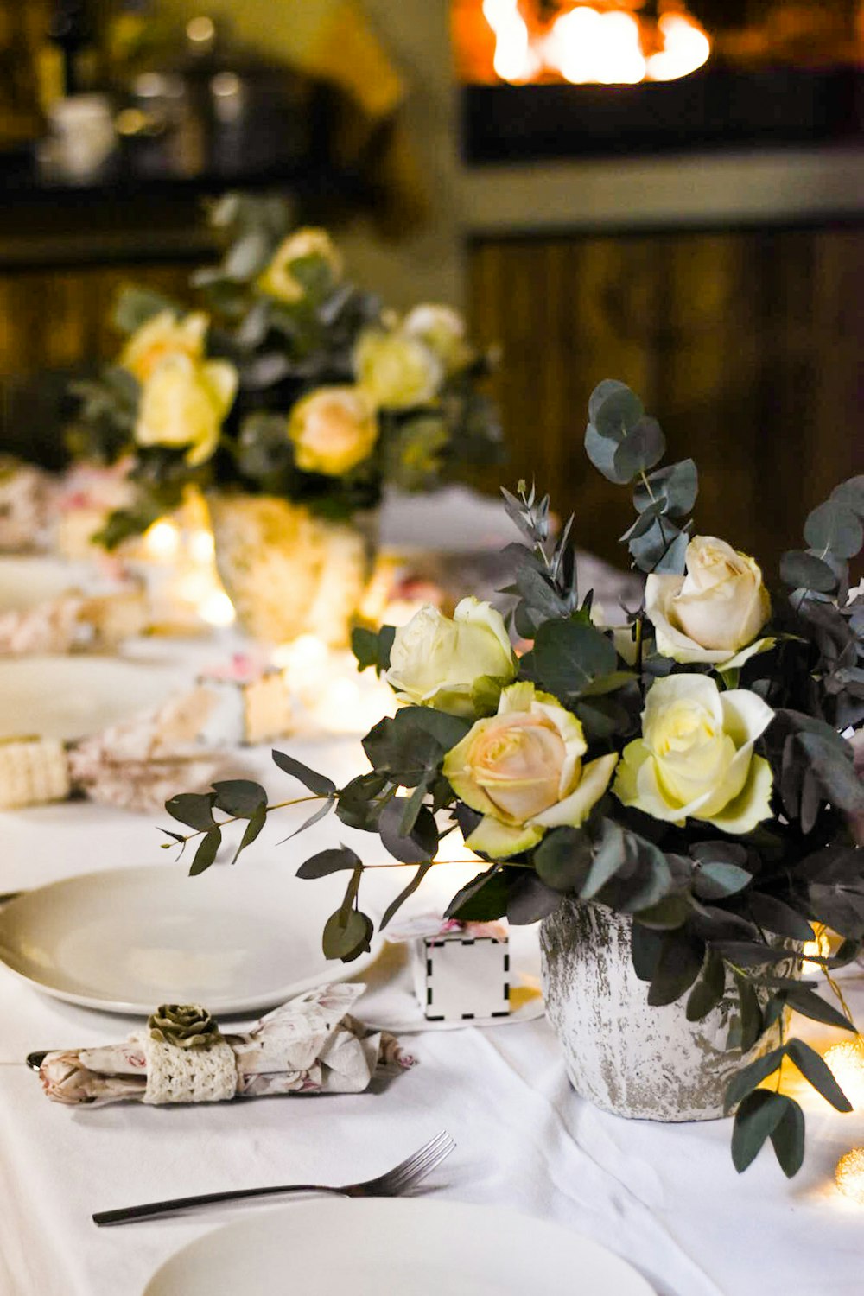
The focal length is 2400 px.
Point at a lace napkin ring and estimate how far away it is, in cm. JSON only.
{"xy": [189, 1070], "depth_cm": 120.9}
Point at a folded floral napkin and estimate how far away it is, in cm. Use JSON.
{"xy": [231, 1059], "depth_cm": 121.5}
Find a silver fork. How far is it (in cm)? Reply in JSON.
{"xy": [350, 1190], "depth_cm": 113.3}
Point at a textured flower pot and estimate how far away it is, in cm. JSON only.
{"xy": [628, 1026], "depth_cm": 117.8}
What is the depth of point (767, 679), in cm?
114.5
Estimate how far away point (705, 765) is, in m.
1.084
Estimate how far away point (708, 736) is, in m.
1.089
